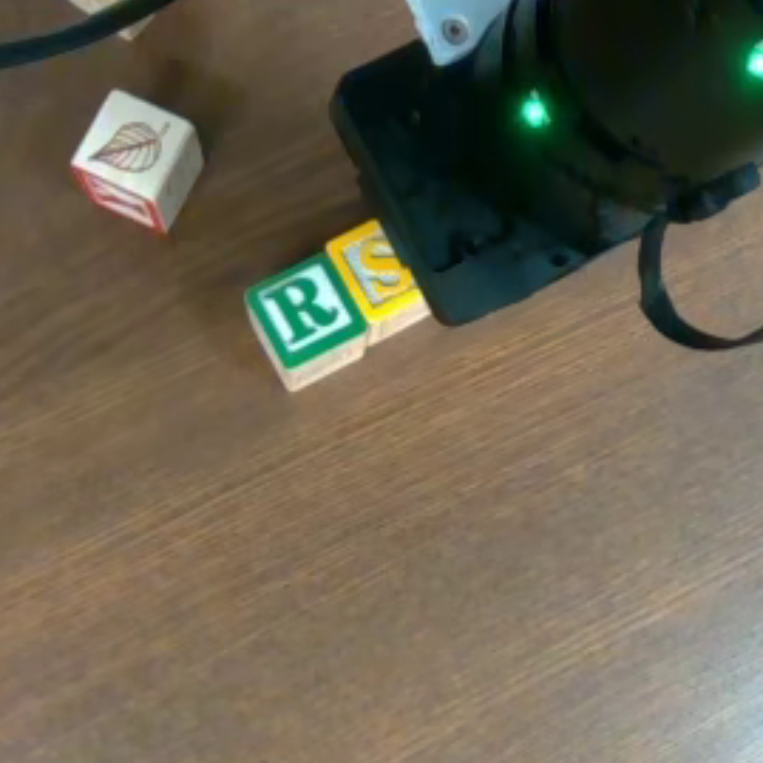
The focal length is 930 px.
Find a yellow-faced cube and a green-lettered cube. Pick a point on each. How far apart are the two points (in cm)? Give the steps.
Yellow-faced cube: at (390, 302), depth ≈ 29.6 cm
Green-lettered cube: at (302, 304), depth ≈ 29.3 cm
Gap across the image ≈ 2.8 cm
Depth gap = 29.6 - 29.3 = 0.3 cm
Distance = √(gap across the image² + depth gap²) = √(2.8² + 0.3²) = 2.8 cm
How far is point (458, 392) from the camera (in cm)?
32.5
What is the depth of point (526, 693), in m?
0.309
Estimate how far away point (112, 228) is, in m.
0.324
